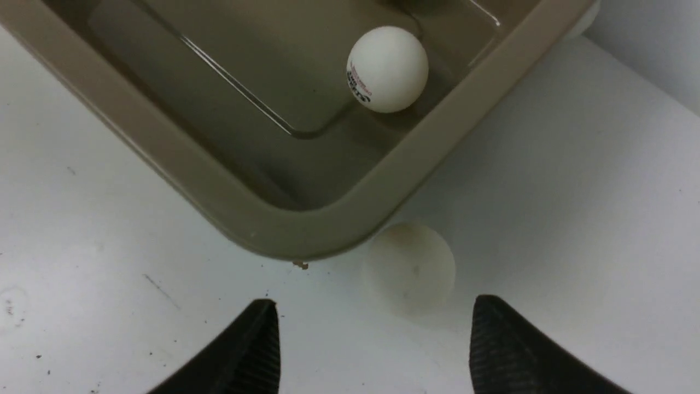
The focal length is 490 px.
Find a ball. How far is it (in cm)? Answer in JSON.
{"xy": [409, 268], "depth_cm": 20.1}
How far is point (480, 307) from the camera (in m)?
0.108
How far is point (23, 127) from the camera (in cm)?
24.5
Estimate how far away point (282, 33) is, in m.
0.276
